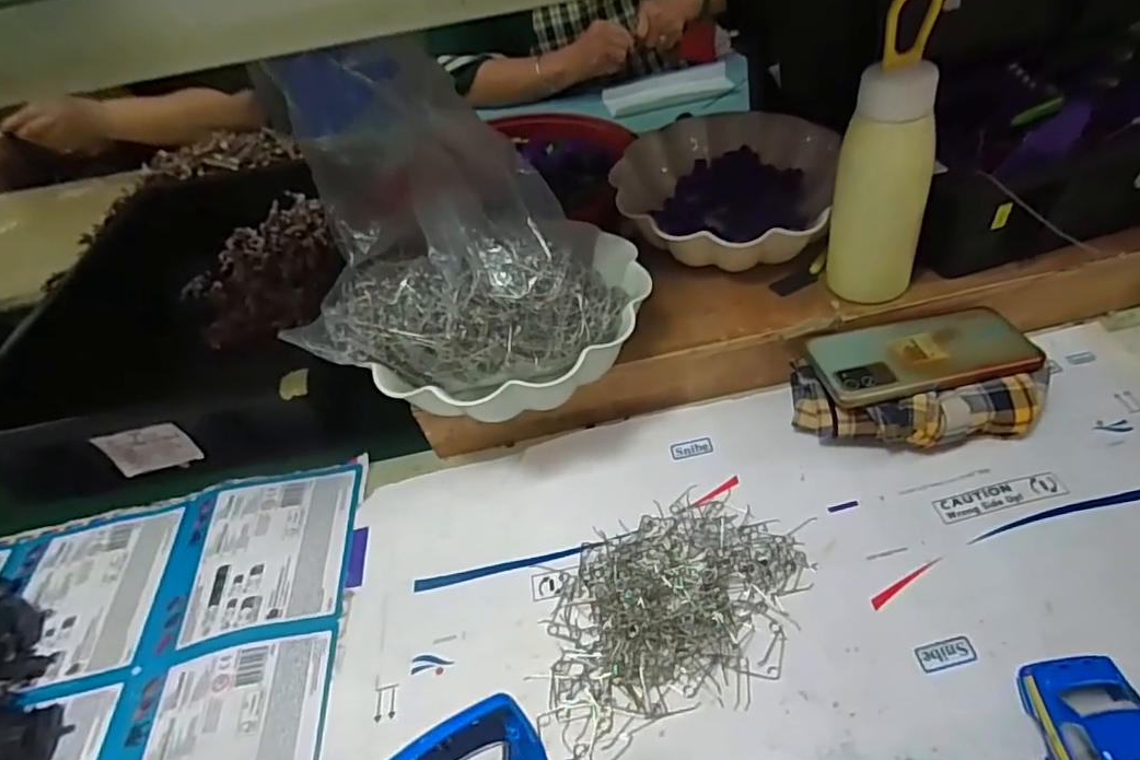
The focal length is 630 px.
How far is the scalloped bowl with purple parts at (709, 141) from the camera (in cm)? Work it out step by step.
Edges: (609, 177), (834, 177)
Physical size across the line of sight ≈ 21.4 cm
Size in the image = 834 - 609 = 225 px
Depth = focal length * physical size / size in the image = 630 * 21.4 / 225 = 59.9 cm
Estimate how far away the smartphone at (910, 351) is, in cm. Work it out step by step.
Edges: (817, 376), (1026, 336)
Physical size across the line of sight ≈ 16.2 cm
Size in the image = sqrt((1026 - 817)^2 + (376 - 336)^2) = 213 px
Depth = focal length * physical size / size in the image = 630 * 16.2 / 213 = 47.9 cm
